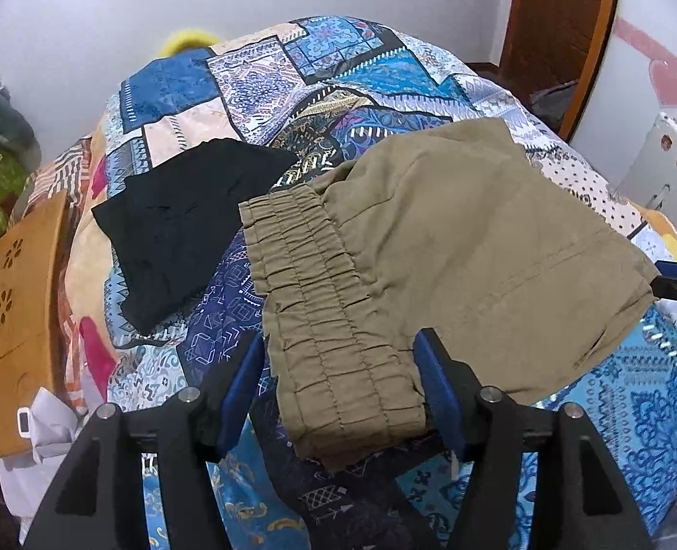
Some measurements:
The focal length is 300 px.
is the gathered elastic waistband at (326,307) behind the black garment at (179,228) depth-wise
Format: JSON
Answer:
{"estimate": false}
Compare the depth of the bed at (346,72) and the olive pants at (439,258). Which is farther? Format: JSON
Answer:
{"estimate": "bed"}
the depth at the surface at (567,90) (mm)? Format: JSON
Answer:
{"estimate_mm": 1094}
